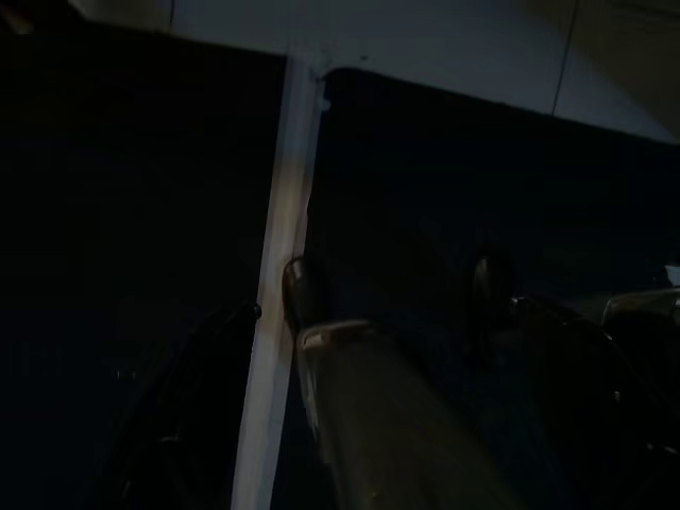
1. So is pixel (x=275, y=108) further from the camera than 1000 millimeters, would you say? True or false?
false
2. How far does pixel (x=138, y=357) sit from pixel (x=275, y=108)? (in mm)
about 385 millimeters
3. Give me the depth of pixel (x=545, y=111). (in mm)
about 640 millimeters
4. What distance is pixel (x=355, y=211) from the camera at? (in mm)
about 603 millimeters
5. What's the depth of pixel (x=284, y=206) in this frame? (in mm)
about 591 millimeters
